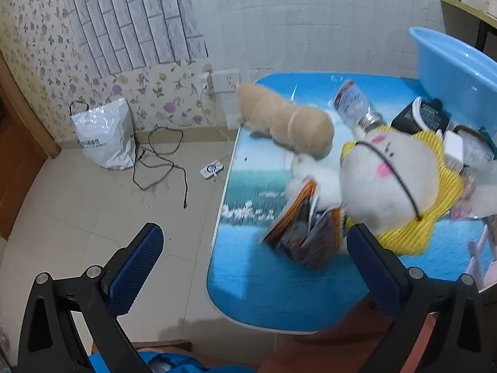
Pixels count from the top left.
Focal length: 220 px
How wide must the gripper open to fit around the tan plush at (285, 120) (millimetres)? approx. 43 mm
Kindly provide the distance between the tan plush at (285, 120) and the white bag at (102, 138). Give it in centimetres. approx. 106.6 cm
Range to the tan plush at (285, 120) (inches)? approx. 7.8 in
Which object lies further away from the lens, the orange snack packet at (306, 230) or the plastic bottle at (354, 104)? the plastic bottle
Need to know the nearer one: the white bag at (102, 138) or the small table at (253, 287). the small table
